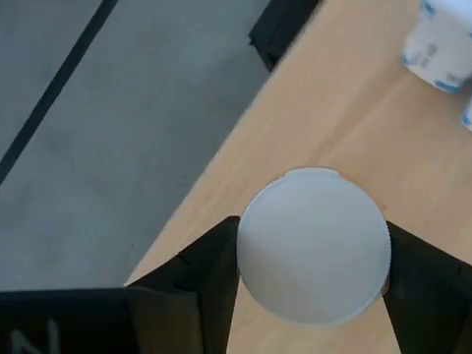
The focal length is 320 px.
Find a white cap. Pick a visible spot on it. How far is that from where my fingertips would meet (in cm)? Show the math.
Where the fingertips would meet: at (313, 235), depth ≈ 11.0 cm
White cap: at (315, 239), depth ≈ 9.1 cm
Ahead = object depth - fingertip depth = 9.1 - 11.0 = -1.9 cm
Right of the fingertips ≈ -0.1 cm
Down from the fingertips ≈ -0.2 cm
Total distance = √(ahead² + right² + down²) = √((-1.9)² + (-0.1)² + (-0.2)²) = 1.9 cm
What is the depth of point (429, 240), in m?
0.160
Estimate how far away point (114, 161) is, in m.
1.220
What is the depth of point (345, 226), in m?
0.091
